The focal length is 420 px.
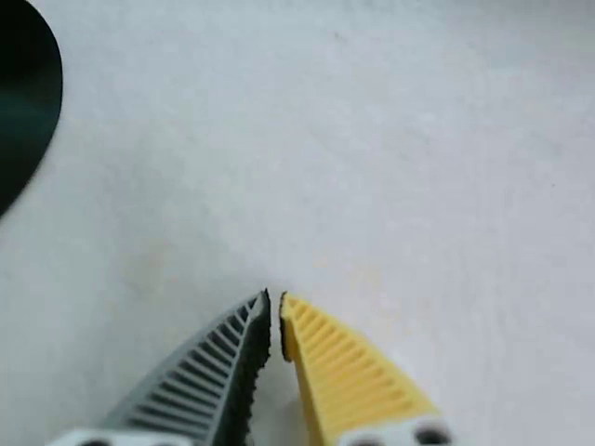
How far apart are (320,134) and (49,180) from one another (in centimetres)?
13.3

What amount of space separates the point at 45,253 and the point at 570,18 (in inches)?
10.72

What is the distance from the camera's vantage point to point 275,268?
0.172m

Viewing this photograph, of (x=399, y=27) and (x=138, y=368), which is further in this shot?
(x=399, y=27)

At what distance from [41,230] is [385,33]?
0.624 ft

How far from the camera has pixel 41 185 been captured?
20.3 centimetres

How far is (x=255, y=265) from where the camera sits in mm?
174

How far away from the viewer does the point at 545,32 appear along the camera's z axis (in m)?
0.202

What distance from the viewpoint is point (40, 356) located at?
0.557ft

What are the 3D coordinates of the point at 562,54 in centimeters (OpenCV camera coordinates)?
(12.5, -8.1, 19.8)

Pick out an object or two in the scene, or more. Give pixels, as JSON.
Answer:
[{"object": "counter", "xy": [390, 139]}]

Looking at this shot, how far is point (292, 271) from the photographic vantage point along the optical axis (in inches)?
6.75

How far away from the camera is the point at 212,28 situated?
0.229m

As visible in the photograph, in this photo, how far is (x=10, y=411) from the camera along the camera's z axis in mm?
161

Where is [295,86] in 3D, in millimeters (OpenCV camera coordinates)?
(-1, -68, 205)

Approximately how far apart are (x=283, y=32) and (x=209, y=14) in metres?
0.047
